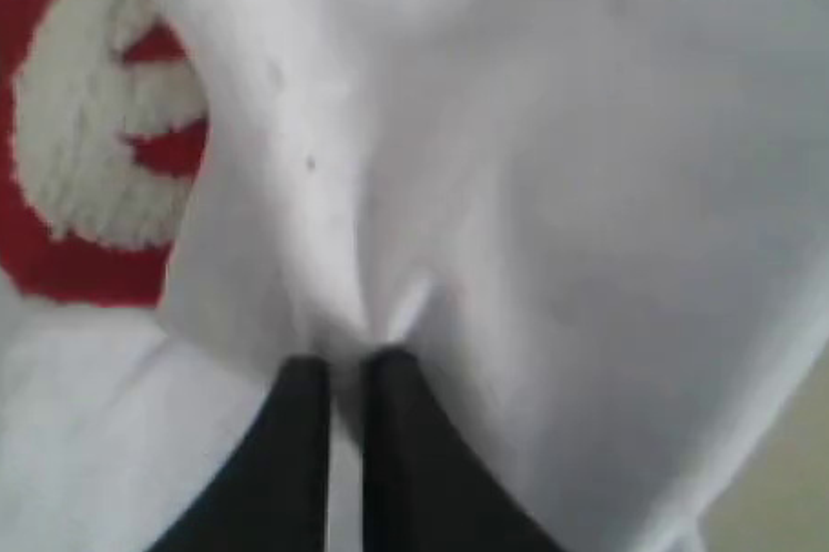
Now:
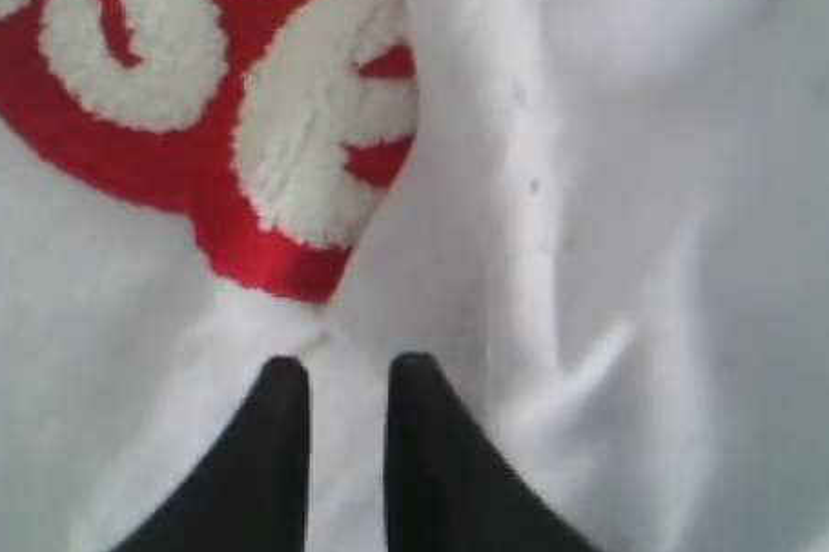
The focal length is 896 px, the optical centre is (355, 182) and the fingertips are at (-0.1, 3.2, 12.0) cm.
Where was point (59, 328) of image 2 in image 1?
out of view
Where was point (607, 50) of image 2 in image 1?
out of view
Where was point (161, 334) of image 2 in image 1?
out of view
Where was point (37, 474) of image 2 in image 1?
out of view
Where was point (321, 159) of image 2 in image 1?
[102, 157]
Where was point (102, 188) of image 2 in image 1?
out of view
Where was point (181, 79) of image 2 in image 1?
out of view
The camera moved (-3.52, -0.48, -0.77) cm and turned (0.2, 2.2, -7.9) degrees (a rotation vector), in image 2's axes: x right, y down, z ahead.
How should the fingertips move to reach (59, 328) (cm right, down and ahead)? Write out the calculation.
Same point in image 1: out of view, so can't triangulate
Depth: about 15.4 cm
Right of the camera = (x - centre x) * depth / focal length = (59 - 355) * 15.4 / 896 = -5.1 cm
Down from the camera = (y - centre y) * depth / focal length = (328 - 182) * 15.4 / 896 = 2.5 cm
From the fingertips = (right, down, depth) - fingertips = (-5.1, 2.5, 15.4) - (-0.1, 3.2, 12.0) = (-5.0, -0.7, 3.4) cm
Between the fingers? no
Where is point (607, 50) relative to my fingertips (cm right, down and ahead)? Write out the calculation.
Same point in image 1: out of view, so can't triangulate
Depth: about 13.5 cm
Right of the camera = (x - centre x) * depth / focal length = (607 - 355) * 13.5 / 896 = 3.8 cm
Down from the camera = (y - centre y) * depth / focal length = (50 - 182) * 13.5 / 896 = -2.0 cm
From the fingertips = (right, down, depth) - fingertips = (3.8, -2.0, 13.5) - (-0.1, 3.2, 12.0) = (3.9, -5.2, 1.5) cm
Between the fingers? no
